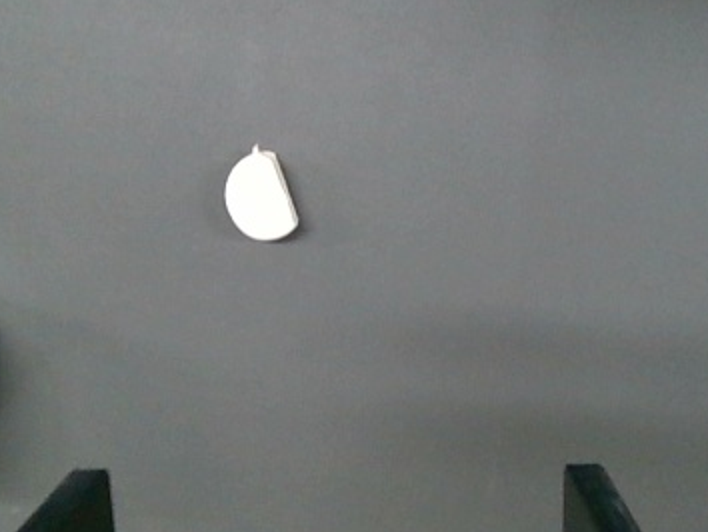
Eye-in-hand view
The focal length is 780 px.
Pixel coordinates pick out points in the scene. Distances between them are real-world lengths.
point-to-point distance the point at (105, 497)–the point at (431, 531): 506mm
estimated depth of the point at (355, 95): 571mm
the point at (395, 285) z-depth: 593mm
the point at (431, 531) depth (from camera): 622mm
